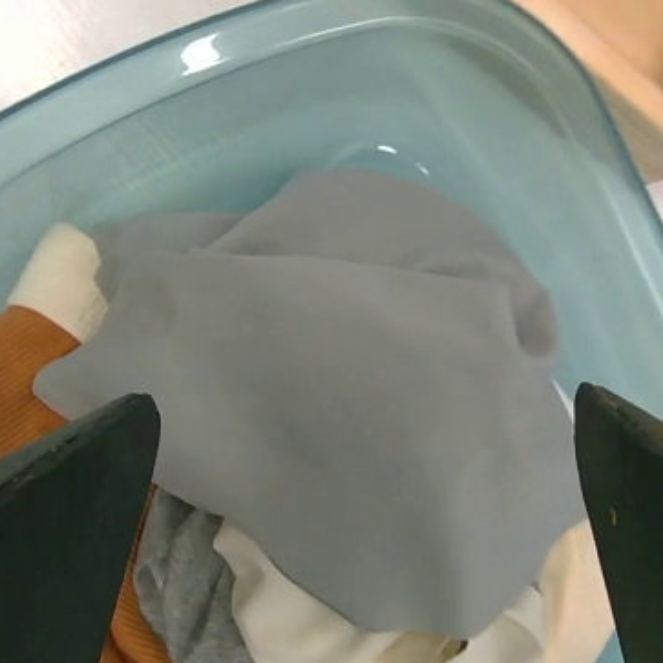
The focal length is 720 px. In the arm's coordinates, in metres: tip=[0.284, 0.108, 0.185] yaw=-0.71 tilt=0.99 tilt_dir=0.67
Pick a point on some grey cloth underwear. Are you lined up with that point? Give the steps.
Grey cloth underwear: at (342, 344)
Spot straight below the gripper: (308, 396)
Gap right in the image ≈ 0.010 m
Gap up in the image ≈ 0.016 m
Image right, in the arm's axes = (cos(yaw), sin(yaw)) = (cos(-0.71), sin(-0.71)) = (0.758, -0.652)
Image up, in the arm's axes = (-sin(yaw), cos(yaw)) = (0.652, 0.758)
Move = gap right × image right + gap up × image up = 0.010 × (0.758, -0.652) + 0.016 × (0.652, 0.758) = (0.018, 0.006) m
Goal = tip + move = (0.284, 0.108) + (0.018, 0.006) = (0.302, 0.114) m
Length of the move = √(0.018² + 0.006²) = 0.019 m
Lined up (within 0.02 m)? 0.019 < 0.02, so yes
